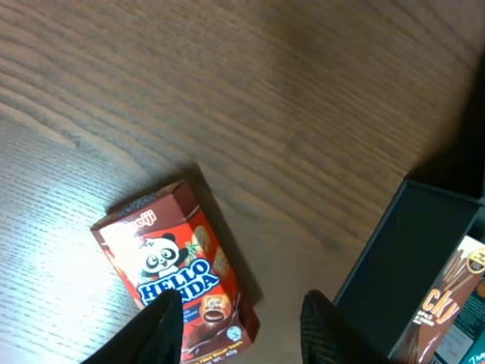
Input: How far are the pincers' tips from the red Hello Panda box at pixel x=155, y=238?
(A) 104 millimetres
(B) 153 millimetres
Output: B
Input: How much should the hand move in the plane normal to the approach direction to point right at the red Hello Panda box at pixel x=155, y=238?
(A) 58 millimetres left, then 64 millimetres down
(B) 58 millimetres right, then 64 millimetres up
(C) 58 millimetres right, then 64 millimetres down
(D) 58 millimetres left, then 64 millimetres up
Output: A
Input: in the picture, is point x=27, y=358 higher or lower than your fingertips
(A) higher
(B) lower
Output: B
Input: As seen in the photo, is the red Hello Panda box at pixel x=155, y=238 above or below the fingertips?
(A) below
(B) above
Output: B
